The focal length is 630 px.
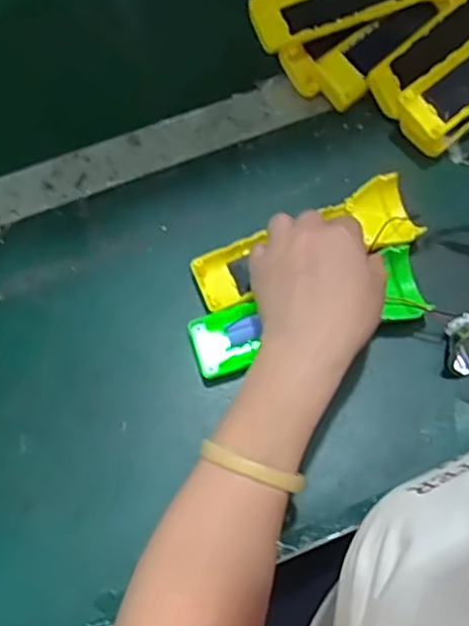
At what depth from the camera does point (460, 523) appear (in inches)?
9.71

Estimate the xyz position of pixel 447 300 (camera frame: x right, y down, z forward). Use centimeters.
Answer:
(15.1, -0.9, 44.2)

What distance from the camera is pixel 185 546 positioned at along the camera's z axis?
322 millimetres

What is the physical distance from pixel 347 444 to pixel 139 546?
0.503 ft

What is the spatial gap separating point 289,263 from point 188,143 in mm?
190

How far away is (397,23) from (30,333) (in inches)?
14.62

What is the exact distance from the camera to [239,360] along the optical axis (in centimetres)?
42.9

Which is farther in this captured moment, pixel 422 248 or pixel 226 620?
pixel 422 248

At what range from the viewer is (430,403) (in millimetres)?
424

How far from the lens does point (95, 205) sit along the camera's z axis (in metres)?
0.49

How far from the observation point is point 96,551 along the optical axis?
41.0 centimetres

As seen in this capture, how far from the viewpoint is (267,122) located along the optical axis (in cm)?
51.1

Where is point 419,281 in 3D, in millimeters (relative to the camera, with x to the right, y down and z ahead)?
(135, -23, 455)

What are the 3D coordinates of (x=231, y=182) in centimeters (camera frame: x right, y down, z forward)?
(-0.2, -10.2, 49.6)

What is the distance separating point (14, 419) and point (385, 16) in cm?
41.2

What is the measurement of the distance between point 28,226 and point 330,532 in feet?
1.03

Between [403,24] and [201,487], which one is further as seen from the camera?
[403,24]

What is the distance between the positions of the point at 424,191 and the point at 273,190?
11.5cm

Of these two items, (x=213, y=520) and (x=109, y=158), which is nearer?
(x=213, y=520)

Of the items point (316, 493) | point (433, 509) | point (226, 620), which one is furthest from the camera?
point (316, 493)

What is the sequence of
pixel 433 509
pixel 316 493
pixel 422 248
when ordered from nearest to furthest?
1. pixel 433 509
2. pixel 316 493
3. pixel 422 248

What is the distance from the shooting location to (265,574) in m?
0.32

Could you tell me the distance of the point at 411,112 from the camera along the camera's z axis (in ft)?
1.51
